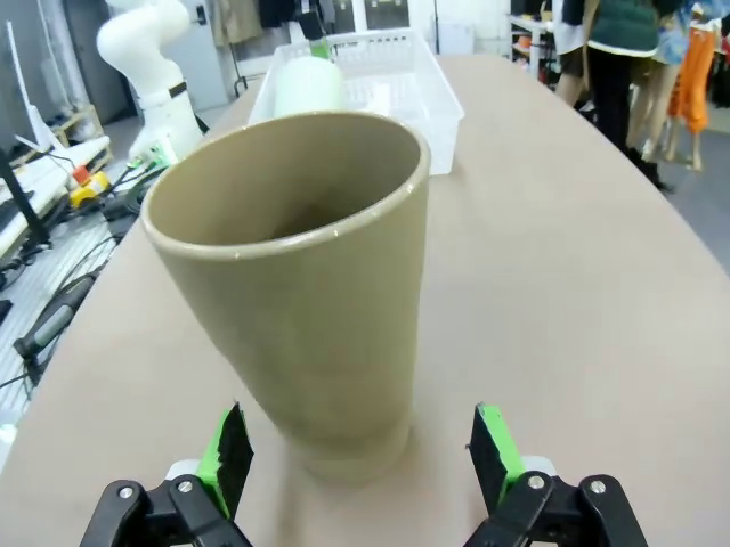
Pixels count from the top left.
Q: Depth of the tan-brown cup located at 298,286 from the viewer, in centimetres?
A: 9.1 centimetres
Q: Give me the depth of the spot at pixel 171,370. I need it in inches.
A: 10.4 inches
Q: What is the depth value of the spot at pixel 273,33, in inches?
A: 132.7 inches
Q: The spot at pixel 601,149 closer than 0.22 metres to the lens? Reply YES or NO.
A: NO
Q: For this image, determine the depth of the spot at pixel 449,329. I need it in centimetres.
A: 26.8 centimetres
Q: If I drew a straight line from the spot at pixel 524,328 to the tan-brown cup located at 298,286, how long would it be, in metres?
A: 0.209 metres
